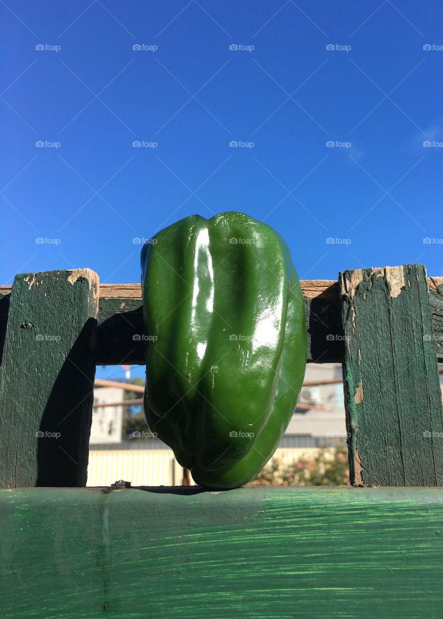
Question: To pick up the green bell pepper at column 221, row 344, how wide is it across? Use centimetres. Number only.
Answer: 7.3

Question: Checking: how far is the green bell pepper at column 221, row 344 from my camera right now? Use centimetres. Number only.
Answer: 38.5

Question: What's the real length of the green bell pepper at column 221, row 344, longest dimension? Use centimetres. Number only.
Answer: 12.5

